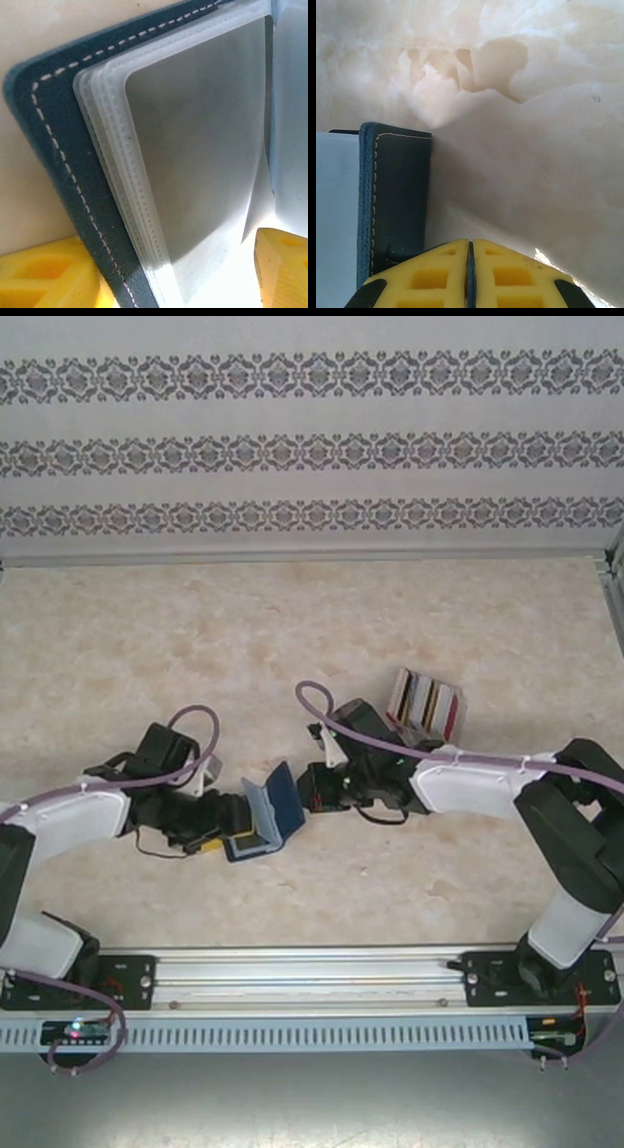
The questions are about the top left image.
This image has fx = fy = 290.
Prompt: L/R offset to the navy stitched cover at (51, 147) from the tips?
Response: 1.1 inches to the left

